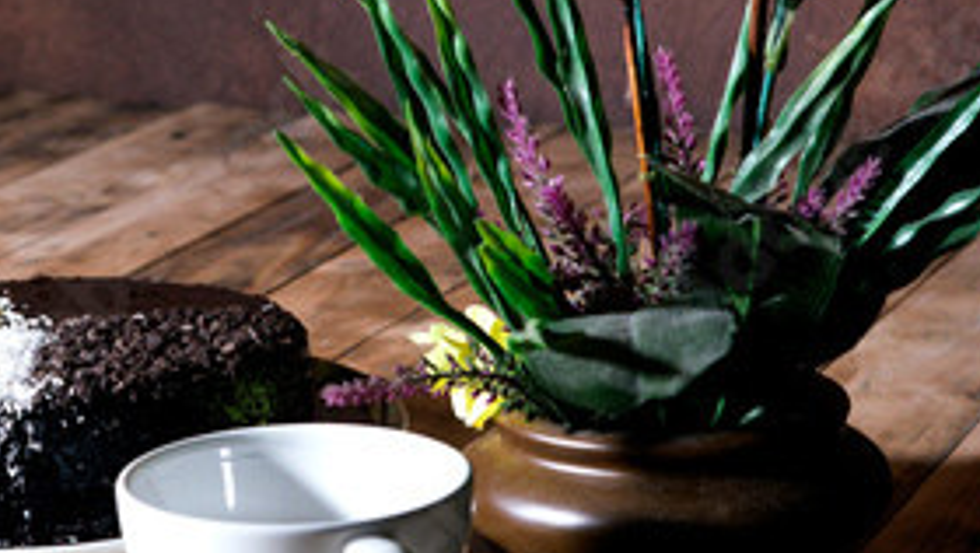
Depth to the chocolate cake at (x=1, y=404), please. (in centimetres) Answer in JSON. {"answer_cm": 110.4}
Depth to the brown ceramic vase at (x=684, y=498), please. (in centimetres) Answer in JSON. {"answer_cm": 103.8}
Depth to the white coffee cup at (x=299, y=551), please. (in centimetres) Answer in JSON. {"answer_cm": 93.4}
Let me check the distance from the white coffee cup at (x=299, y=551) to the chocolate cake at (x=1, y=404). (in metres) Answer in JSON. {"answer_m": 0.199}
